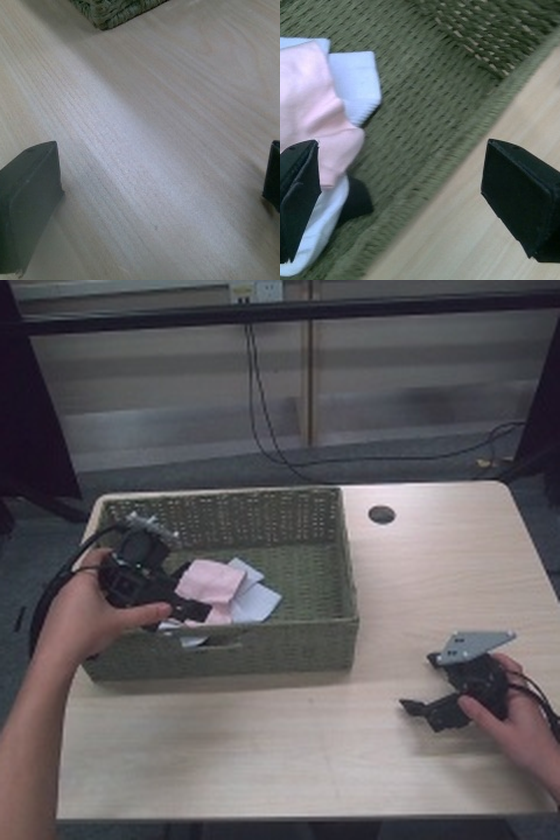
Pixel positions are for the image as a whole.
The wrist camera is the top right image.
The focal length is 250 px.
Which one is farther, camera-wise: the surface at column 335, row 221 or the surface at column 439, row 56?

The surface at column 439, row 56

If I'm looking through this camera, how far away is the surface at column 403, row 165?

Around 25.2 centimeters

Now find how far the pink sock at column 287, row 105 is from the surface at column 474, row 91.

Around 20.3 centimeters

